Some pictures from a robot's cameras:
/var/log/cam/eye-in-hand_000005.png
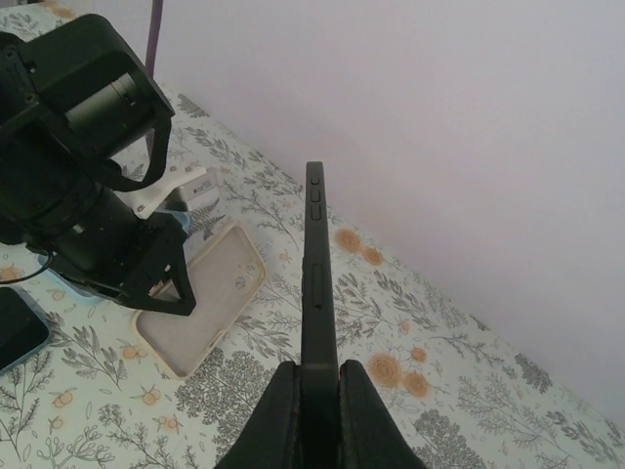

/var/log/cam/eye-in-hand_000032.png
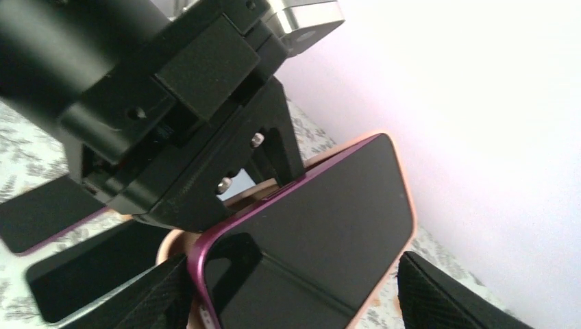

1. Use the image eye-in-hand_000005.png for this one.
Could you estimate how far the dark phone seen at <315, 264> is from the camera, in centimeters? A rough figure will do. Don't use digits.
Twelve centimetres
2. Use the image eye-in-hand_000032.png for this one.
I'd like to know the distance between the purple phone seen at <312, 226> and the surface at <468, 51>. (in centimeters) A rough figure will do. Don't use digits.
Thirty-nine centimetres
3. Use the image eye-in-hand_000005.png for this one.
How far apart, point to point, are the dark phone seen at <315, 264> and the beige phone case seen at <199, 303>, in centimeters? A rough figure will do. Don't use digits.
Thirty-two centimetres
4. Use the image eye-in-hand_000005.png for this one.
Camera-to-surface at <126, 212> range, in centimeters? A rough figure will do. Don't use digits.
Thirty centimetres
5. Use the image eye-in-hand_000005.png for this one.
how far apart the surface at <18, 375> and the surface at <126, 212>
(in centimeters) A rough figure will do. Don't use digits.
Eighteen centimetres
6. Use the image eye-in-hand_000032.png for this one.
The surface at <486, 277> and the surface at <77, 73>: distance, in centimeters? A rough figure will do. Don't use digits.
Sixty-three centimetres
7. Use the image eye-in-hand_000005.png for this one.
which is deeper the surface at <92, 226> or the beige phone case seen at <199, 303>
The beige phone case seen at <199, 303>
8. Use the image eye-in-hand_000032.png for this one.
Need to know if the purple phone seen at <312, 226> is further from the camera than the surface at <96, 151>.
Yes
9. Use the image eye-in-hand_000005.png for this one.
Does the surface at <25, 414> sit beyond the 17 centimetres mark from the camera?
Yes
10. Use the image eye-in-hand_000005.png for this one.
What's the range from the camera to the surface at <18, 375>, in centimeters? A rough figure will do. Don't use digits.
Thirty-five centimetres
